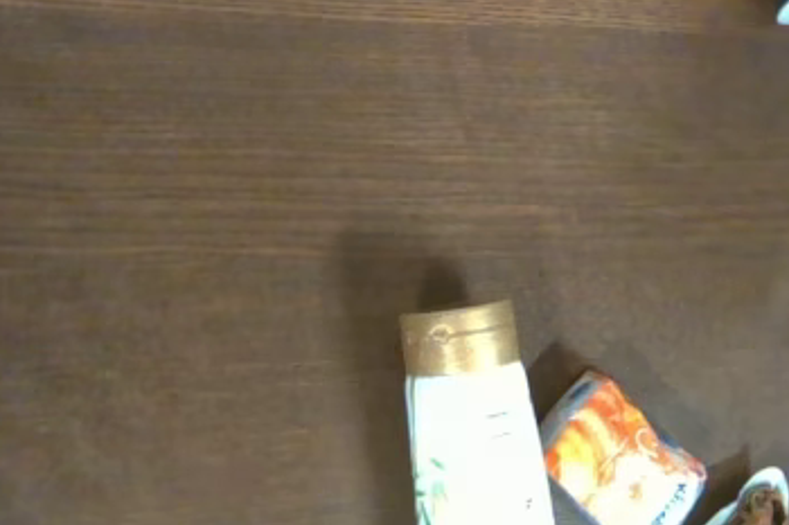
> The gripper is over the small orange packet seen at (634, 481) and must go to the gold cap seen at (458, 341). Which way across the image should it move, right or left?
Left
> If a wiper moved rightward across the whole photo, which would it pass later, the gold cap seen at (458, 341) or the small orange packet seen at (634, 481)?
The small orange packet
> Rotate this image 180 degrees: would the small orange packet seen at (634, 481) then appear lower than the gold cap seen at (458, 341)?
No
